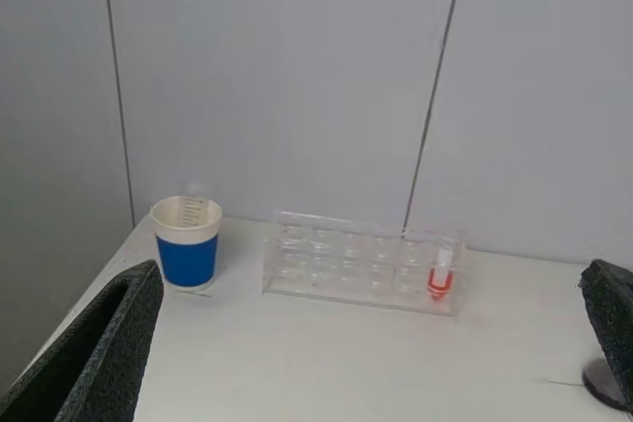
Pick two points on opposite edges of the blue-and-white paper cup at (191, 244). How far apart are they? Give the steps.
Real size ≈ 6.6 cm
Opposite edges: (157, 240), (217, 247)
Size in the image = sqrt((217 - 157)^2 + (247 - 240)^2) = 60 px
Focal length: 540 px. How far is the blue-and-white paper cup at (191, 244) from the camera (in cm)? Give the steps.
Depth = focal length * real size / size in the image = 540 * 6.6 / 60 = 59.4 cm
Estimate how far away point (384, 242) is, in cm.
74.2
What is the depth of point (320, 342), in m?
0.59
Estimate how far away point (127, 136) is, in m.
0.73
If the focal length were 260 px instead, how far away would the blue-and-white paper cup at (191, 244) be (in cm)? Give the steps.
Depth = focal length * real size / size in the image = 260 * 6.6 / 60 = 28.6 cm
